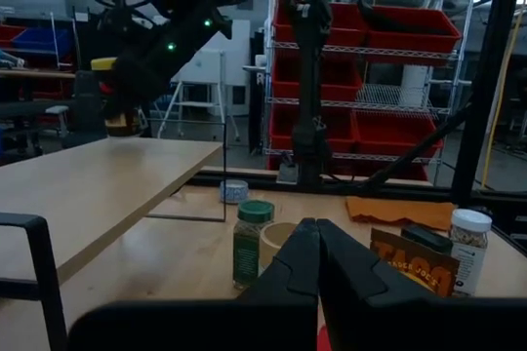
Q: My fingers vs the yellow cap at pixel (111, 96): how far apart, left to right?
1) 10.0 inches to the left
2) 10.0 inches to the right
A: 1) 10.0 inches to the left
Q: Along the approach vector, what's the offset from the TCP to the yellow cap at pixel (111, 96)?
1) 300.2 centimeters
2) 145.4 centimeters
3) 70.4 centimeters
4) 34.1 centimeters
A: 4) 34.1 centimeters
